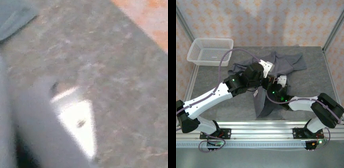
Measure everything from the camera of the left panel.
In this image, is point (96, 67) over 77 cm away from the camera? no
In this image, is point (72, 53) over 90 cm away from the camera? no
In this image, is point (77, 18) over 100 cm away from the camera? no
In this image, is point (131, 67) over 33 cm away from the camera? yes
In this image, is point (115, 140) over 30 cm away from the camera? yes
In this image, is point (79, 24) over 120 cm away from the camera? no
